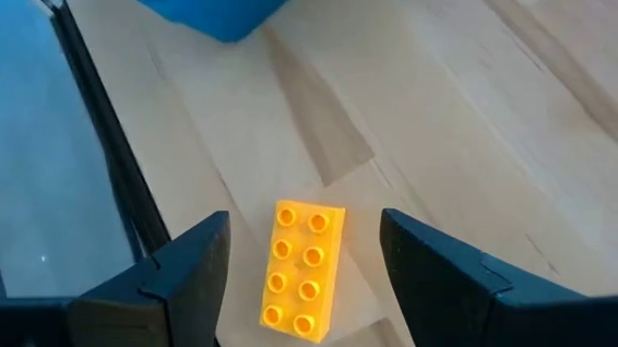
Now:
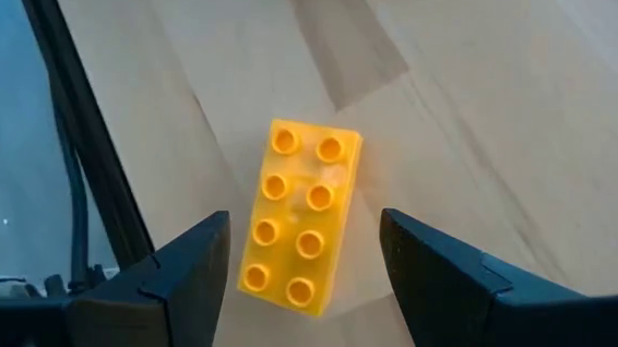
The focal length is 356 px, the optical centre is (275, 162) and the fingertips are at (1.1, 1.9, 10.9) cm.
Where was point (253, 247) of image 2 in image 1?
[269, 293]
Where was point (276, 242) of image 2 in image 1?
[285, 290]
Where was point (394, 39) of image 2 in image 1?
[364, 134]
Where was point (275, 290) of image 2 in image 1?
[286, 324]
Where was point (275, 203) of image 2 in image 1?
[283, 261]
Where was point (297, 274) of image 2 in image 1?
[301, 312]
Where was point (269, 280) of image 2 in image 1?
[281, 317]
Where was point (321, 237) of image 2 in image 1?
[316, 285]
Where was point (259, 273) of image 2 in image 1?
[274, 312]
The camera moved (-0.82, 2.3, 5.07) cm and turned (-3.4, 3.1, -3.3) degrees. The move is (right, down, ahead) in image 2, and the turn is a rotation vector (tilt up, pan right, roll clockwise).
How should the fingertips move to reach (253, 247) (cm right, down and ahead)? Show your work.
Match in image 1: (269, 293)
Lens distortion: small
With the camera's turn undone = (269, 293) rotated by (3.4, -3.1, 3.3) degrees = (243, 269)
Disparity in y = 269 - 247 = 22 px
Pixels from centre = 269 - 162 = 107 px
Depth = (focal length * move down - pixels from centre * move ahead) / disparity = (356 * 2.3 - 107 * 5.07) / 22 = (818.8 - 542.49) / 22 = 276.31 / 22 = 12.6 cm
Right of the camera = (x - centre x) * depth / focal length = (253 - 275) * 12.6 / 356 = -0.8 cm
Down from the camera = (y - centre y) * depth / focal length = (247 - 162) * 12.6 / 356 = 3.0 cm
From the fingertips = (right, down, depth) - fingertips = (-0.8, 3.0, 12.6) - (1.1, 1.9, 10.9) = (-1.9, 1.1, 1.7) cm
Between the fingers? maybe
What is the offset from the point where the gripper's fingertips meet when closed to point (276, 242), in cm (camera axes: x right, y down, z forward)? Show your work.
Match in image 1: (285, 290)
Lens distortion: small
With the camera's turn undone = (285, 290) rotated by (3.4, -3.1, 3.3) degrees = (259, 266)
Disparity in y = 266 - 242 = 24 px
Pixels from centre = 266 - 162 = 104 px
Depth = (focal length * move down - pixels from centre * move ahead) / disparity = (356 * 2.3 - 104 * 5.07) / 24 = (818.8 - 527.28) / 24 = 291.52 / 24 = 12.1 cm
Right of the camera = (x - centre x) * depth / focal length = (276 - 275) * 12.1 / 356 = 0.0 cm
Down from the camera = (y - centre y) * depth / focal length = (242 - 162) * 12.1 / 356 = 2.7 cm
From the fingertips = (right, down, depth) - fingertips = (0.0, 2.7, 12.1) - (1.1, 1.9, 10.9) = (-1.1, 0.8, 1.2) cm
Between the fingers? maybe
